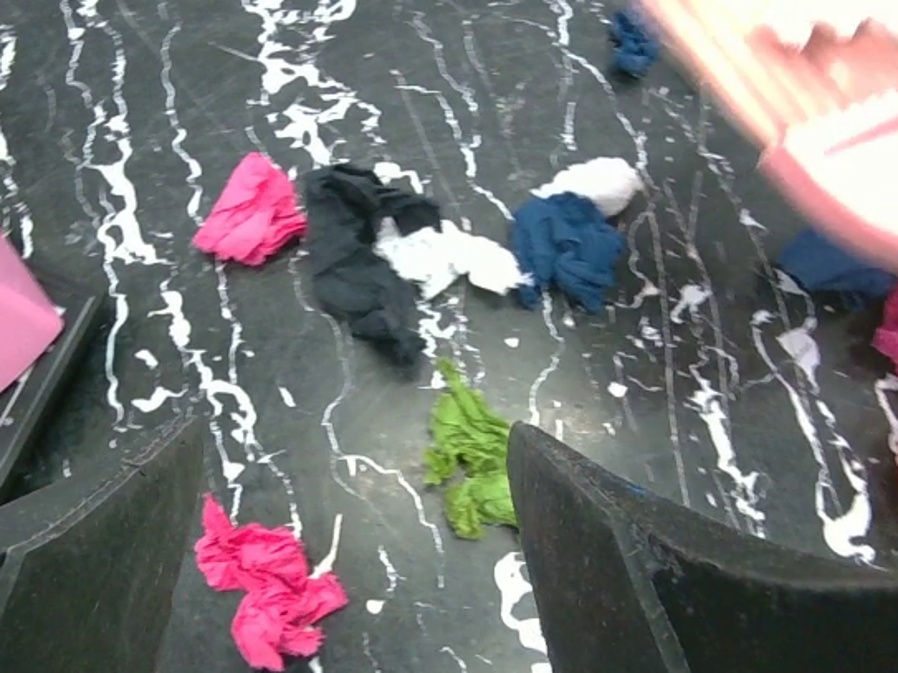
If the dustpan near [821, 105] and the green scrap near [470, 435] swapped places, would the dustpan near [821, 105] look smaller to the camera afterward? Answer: yes
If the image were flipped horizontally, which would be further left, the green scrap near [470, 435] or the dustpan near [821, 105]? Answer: the dustpan
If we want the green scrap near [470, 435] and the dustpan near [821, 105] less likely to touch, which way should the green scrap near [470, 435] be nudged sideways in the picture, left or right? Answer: left
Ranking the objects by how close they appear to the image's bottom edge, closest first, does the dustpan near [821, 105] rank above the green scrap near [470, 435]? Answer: no
